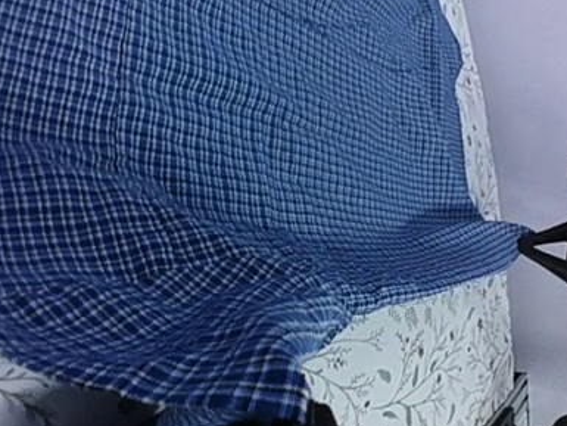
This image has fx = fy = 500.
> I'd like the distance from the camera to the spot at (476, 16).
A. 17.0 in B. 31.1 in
B. 31.1 in
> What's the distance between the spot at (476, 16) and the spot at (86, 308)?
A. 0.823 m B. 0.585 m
A. 0.823 m
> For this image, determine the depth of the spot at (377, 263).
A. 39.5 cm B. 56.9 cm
A. 39.5 cm
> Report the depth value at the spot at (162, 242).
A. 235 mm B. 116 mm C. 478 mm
A. 235 mm
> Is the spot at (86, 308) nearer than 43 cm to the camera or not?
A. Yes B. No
A. Yes
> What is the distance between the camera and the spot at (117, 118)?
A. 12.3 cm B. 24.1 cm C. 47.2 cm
B. 24.1 cm
